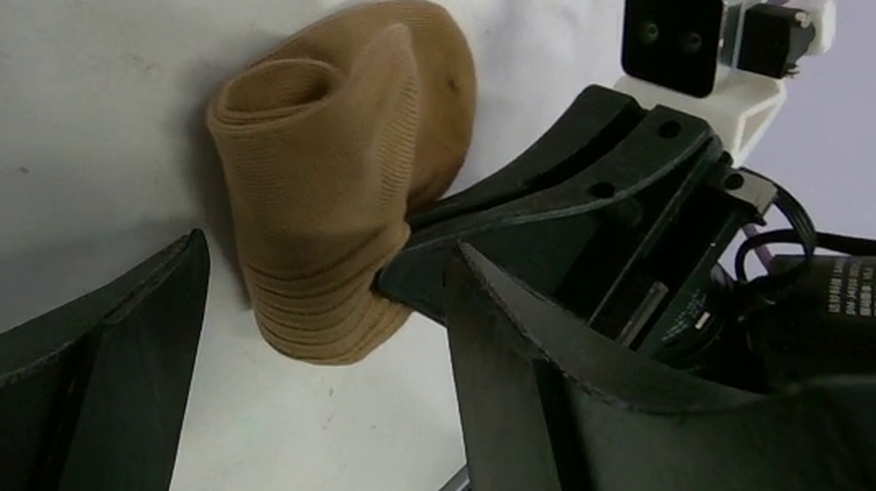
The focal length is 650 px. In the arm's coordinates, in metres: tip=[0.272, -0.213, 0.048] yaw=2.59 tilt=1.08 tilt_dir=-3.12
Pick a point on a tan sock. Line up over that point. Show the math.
Tan sock: at (341, 135)
Going straight down, the gripper lands at: (268, 234)
Error right in the picture: about 0.010 m
Error up in the picture: about 0.025 m
Picture right, in the arm's axes = (cos(yaw), sin(yaw)) = (cos(2.59), sin(2.59)) = (-0.852, 0.524)
Picture up, in the arm's axes = (-sin(yaw), cos(yaw)) = (-0.524, -0.852)
Move = error right * picture right + error up * picture up = 0.010 * (-0.852, 0.524) + 0.025 * (-0.524, -0.852) = (-0.022, -0.016) m
New position = tip + move = (0.272, -0.213) + (-0.022, -0.016) = (0.250, -0.229) m
Distance to move = sqrt((-0.022)^2 + (-0.016)^2) = 0.027 m
Lined up to begin with (within 0.02 m)? 0.027 >= 0.02, so no
